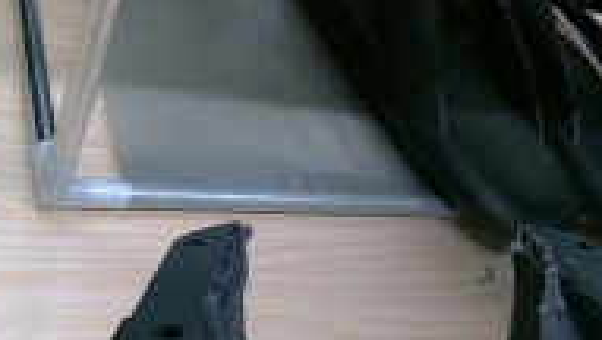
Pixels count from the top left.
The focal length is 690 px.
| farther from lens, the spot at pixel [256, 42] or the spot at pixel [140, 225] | the spot at pixel [256, 42] |
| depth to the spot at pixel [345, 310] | 12 inches |
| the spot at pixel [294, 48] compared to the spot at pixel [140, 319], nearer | the spot at pixel [140, 319] |
